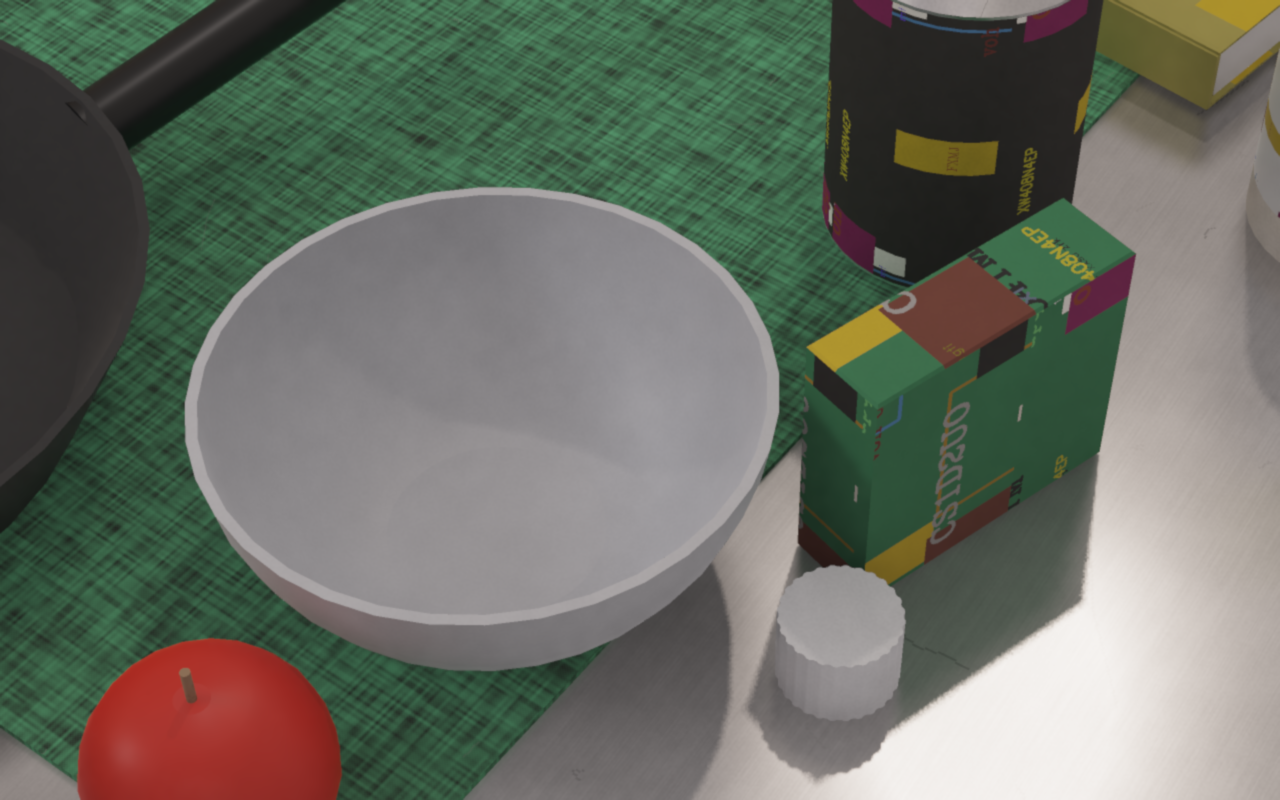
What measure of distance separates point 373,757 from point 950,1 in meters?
0.244

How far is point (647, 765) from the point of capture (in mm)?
599

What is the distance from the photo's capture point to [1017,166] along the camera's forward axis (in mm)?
666

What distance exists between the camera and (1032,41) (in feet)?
2.079

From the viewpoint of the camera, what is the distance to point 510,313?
668mm

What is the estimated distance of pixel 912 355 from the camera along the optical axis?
58.6 centimetres

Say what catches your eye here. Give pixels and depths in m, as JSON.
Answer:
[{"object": "bowl", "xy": [483, 424], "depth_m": 0.667}, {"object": "box", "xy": [961, 394], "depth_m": 0.596}]

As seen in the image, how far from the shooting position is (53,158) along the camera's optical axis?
0.714 metres

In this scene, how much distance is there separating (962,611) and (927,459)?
0.049m

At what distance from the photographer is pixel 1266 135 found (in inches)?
27.71

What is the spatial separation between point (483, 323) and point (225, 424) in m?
0.085

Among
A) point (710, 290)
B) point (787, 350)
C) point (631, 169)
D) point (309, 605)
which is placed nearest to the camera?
point (309, 605)

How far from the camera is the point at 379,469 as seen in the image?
2.153ft

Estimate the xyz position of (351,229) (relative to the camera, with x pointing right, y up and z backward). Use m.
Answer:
(-0.077, 0.046, -0.645)

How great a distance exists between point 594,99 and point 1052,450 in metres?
0.206

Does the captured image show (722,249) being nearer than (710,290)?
No

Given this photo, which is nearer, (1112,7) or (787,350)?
(787,350)

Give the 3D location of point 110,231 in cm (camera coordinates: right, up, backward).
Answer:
(-15.1, 4.8, -68.7)
